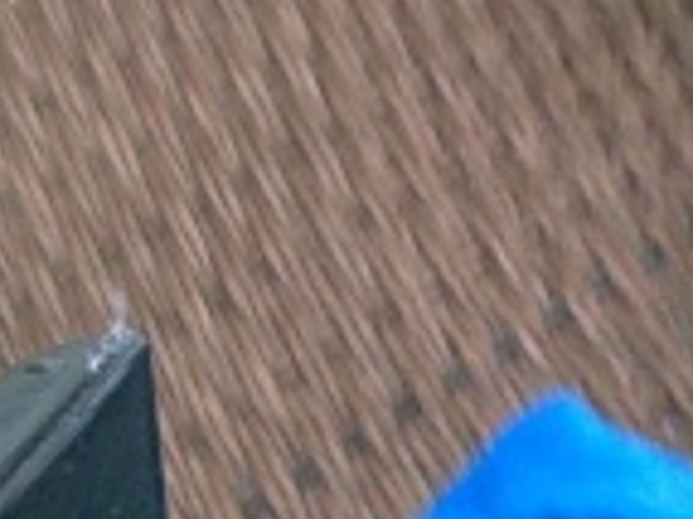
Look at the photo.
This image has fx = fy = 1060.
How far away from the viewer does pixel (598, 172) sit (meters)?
0.233 meters
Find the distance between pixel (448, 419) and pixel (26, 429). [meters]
0.136 meters
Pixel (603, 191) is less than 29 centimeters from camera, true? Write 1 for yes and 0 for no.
1
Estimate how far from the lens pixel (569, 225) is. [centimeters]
22.7 centimeters
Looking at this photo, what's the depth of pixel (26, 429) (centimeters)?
8.1 centimeters
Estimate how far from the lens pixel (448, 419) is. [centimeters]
20.8 centimeters
